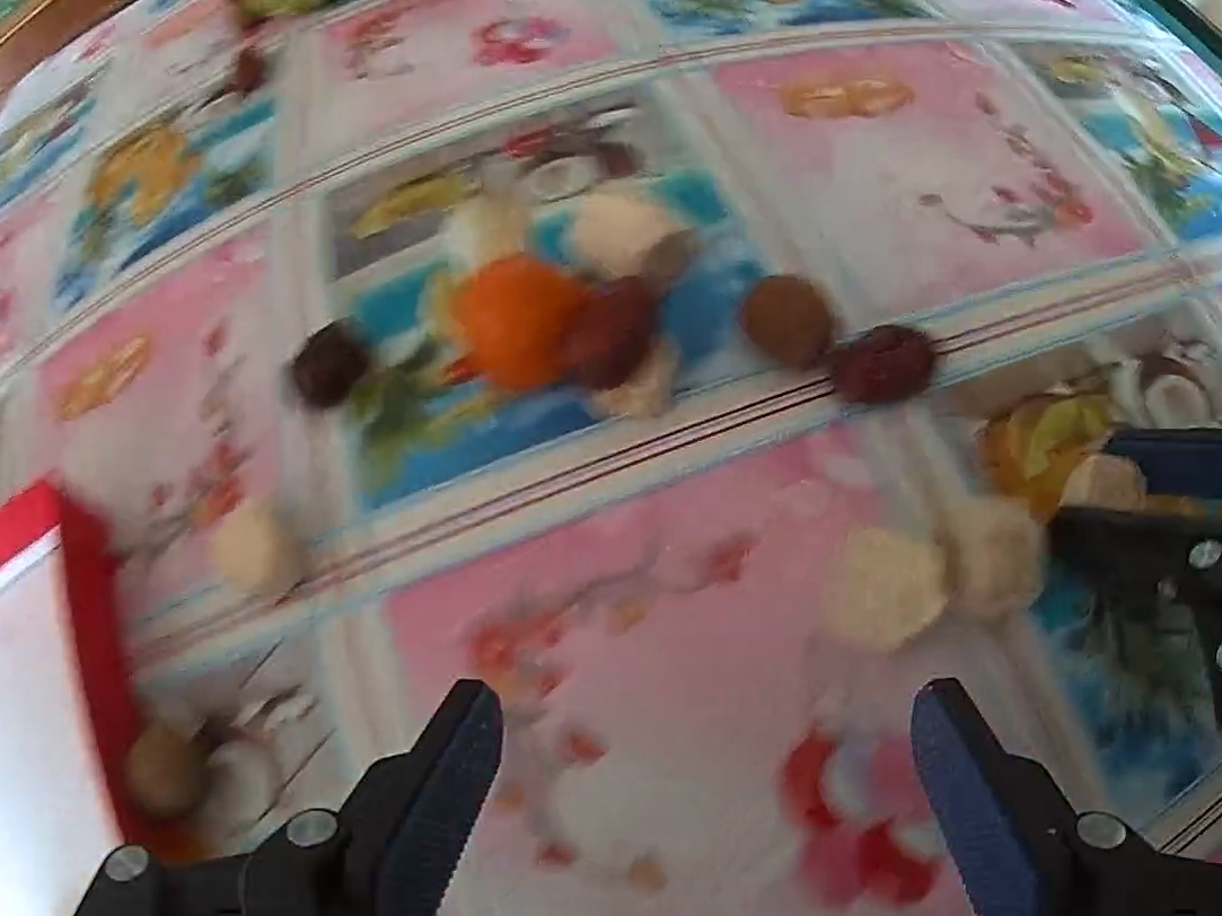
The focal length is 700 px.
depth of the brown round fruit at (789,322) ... 0.161 m
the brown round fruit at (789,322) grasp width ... 0.023 m
